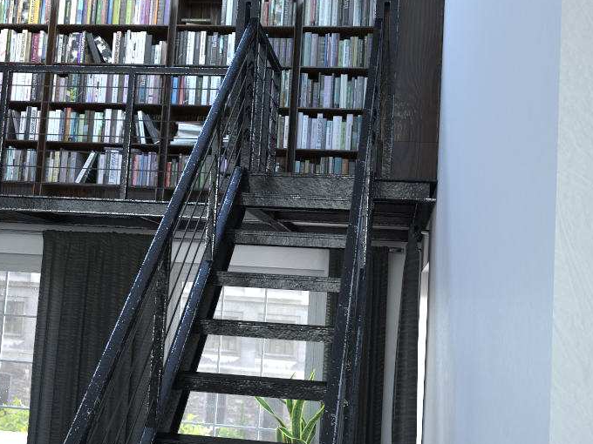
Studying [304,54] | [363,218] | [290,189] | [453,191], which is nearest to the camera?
[453,191]

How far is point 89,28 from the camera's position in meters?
5.59

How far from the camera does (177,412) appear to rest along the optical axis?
2520 mm

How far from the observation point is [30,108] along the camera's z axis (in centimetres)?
555

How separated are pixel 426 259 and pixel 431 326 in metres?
1.04

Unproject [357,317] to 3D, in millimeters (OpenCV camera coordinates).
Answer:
(202, 319, 2583)

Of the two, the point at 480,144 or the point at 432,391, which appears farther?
the point at 432,391

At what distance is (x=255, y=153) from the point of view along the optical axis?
403 centimetres

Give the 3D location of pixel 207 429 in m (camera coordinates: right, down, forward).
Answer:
(-0.64, 1.50, 5.54)

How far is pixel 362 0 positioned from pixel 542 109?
15.4 ft

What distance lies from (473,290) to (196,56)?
424 centimetres

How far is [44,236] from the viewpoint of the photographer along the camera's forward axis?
5604mm

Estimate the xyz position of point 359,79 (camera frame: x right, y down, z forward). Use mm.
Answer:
(428, -965, 5250)

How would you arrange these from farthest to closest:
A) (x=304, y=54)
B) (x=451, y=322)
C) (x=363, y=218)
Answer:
1. (x=304, y=54)
2. (x=363, y=218)
3. (x=451, y=322)

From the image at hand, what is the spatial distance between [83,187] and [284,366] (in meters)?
1.95

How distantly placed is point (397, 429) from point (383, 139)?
4.52ft

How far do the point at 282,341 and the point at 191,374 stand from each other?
310 cm

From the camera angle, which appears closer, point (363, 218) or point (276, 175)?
point (363, 218)

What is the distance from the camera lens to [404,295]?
12.2 ft

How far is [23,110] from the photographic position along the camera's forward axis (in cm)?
578

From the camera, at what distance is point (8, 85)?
4.87 metres

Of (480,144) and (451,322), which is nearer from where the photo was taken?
(480,144)

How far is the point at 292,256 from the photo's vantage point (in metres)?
5.45
